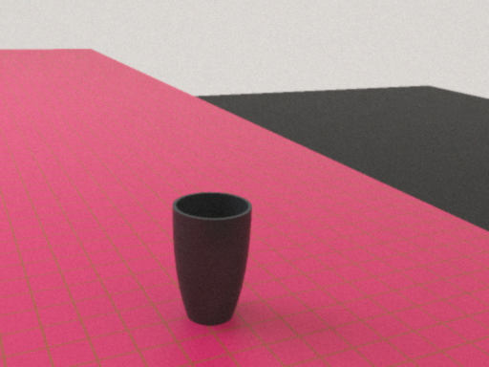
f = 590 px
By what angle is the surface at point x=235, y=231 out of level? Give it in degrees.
89
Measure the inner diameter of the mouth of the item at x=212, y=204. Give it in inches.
1.8
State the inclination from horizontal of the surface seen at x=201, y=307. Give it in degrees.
77
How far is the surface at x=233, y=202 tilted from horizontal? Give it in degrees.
89
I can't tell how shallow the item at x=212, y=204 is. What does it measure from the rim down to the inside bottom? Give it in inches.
2.8
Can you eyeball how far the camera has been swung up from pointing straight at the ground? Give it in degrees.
72
